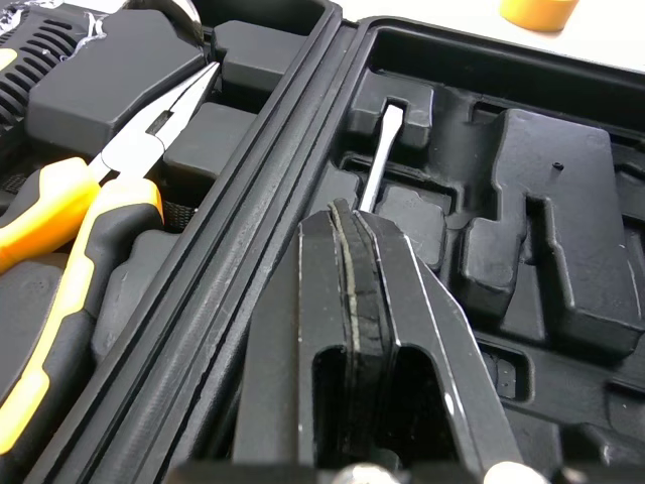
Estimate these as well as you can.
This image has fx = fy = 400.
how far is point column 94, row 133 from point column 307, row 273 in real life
9.7cm.
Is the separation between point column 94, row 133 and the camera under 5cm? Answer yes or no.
No.
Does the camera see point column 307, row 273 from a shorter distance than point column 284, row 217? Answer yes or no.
Yes.
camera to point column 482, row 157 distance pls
14.9cm.
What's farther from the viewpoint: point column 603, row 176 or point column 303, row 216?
Point column 603, row 176.
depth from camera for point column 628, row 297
10.8cm.
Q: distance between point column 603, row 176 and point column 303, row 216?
10.6cm.
